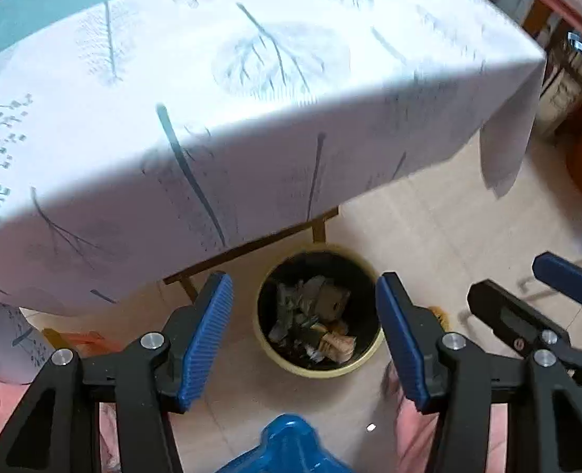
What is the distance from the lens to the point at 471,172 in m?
1.058

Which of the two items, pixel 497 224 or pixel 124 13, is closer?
pixel 124 13

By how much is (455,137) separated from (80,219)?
1.165ft

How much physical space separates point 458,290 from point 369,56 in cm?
87.2

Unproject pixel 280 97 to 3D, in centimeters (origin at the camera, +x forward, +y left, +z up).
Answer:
(18.0, 0.7, 8.2)

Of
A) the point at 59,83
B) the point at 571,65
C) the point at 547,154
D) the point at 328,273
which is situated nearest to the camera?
the point at 59,83

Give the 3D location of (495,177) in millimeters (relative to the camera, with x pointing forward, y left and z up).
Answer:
(433, -323, 83)

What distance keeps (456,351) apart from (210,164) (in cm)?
15.8

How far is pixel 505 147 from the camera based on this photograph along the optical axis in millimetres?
389

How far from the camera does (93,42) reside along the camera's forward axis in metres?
0.194

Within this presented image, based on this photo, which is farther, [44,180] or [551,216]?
[551,216]

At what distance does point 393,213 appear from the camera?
3.172ft

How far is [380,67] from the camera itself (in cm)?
20.0

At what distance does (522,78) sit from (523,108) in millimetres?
70

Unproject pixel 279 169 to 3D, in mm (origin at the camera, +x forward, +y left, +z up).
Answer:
(217, 8, 46)

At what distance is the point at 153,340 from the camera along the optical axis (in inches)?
3.29

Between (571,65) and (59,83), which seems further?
(571,65)

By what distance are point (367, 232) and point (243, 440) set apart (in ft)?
2.208

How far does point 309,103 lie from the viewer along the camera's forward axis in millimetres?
182

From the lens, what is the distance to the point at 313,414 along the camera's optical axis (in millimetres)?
734

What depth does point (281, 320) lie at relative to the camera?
68.2cm

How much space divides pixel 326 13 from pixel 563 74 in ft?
4.602

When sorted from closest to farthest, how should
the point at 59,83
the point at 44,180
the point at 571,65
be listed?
the point at 44,180 < the point at 59,83 < the point at 571,65
